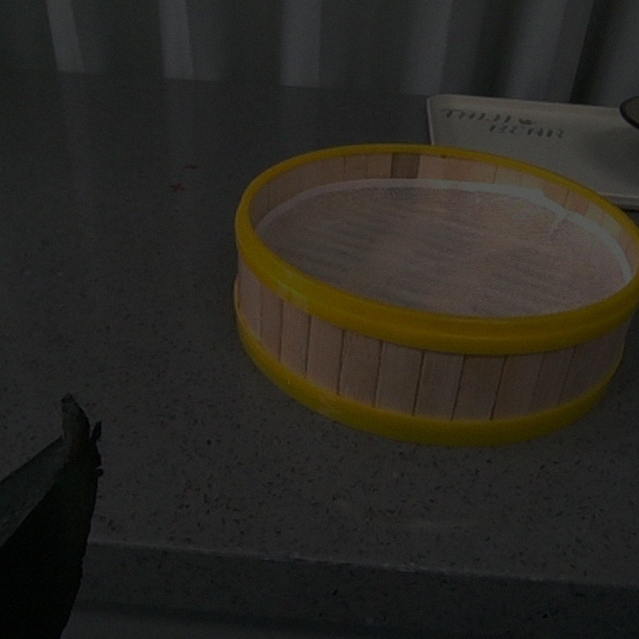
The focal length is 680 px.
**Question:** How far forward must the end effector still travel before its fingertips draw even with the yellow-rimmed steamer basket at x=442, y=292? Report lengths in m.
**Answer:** The gripper's remaining advance to be level with the yellow-rimmed steamer basket at x=442, y=292 is 0.243 m.

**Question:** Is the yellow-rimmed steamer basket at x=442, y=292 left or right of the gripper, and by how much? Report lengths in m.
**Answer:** Measured sideways from the fingers, the position of the yellow-rimmed steamer basket at x=442, y=292 is 0.062 m to the right.

